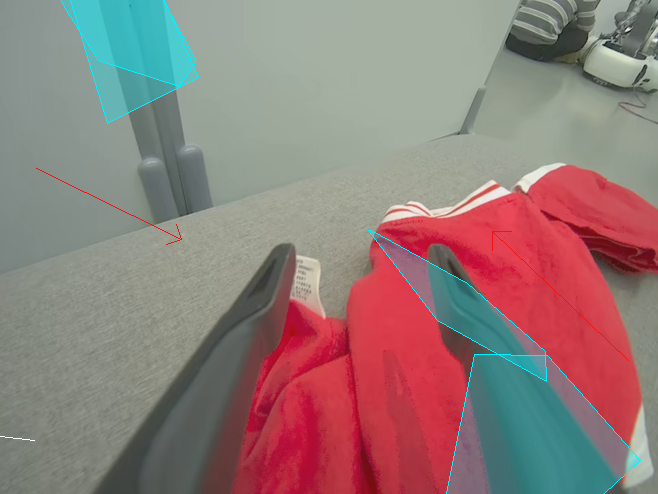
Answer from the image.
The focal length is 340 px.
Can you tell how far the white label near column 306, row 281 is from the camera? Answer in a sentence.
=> The depth of the white label near column 306, row 281 is 0.223 m.
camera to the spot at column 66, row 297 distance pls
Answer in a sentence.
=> The camera sees the spot at column 66, row 297 at a depth of 0.195 m.
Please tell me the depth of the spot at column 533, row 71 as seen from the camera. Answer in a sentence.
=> In camera coordinates, the spot at column 533, row 71 has a depth of 1.934 m.
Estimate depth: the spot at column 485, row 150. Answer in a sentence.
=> The camera depth at the spot at column 485, row 150 is 0.417 m.
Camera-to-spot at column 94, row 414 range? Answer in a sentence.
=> The camera sees the spot at column 94, row 414 at a depth of 0.154 m.
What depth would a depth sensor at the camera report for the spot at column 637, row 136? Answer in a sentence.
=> From the lens, the spot at column 637, row 136 is about 1.489 m away.
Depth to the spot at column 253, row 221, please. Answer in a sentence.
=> The z-distance from the camera to the spot at column 253, row 221 is 0.255 m.
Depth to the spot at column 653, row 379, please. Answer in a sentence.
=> The spot at column 653, row 379 has a depth from the camera of 0.211 m.
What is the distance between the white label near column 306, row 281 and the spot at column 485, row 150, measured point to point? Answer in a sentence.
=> The estimated distance from the spot at column 485, row 150 to the white label near column 306, row 281 is 0.326 m.
